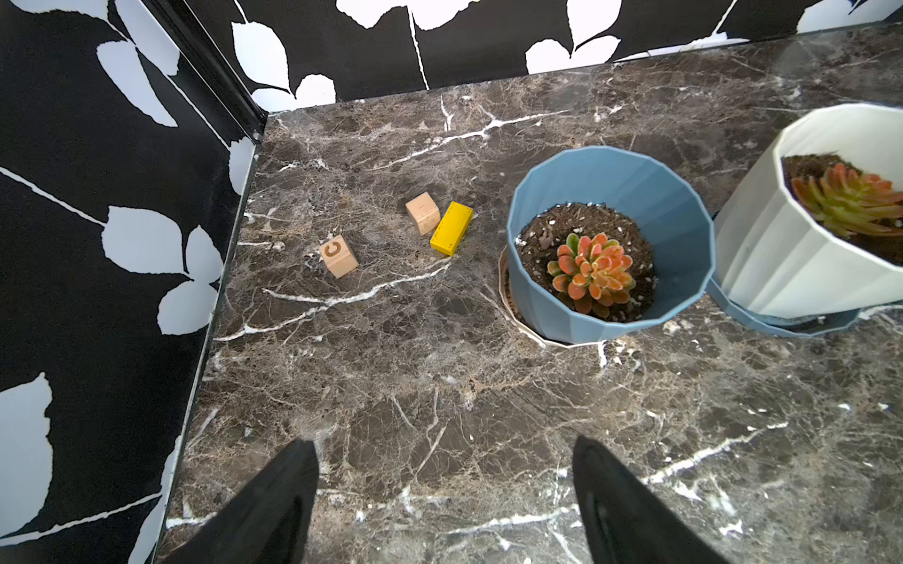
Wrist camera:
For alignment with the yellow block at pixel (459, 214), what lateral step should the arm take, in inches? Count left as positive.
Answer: -0.7
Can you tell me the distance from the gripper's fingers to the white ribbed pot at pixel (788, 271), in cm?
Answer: 29.8
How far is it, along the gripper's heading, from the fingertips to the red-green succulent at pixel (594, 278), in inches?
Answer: 5.9
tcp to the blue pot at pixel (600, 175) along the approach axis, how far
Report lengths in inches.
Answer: 8.3
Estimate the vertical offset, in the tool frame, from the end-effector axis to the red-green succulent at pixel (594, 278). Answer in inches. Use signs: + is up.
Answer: -0.9
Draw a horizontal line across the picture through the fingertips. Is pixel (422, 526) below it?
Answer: Yes
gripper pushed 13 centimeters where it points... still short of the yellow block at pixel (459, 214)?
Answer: Yes
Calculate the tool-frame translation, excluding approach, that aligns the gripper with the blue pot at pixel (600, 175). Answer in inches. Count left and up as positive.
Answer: (-5.2, 1.5)
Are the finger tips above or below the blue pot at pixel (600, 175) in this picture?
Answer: Below
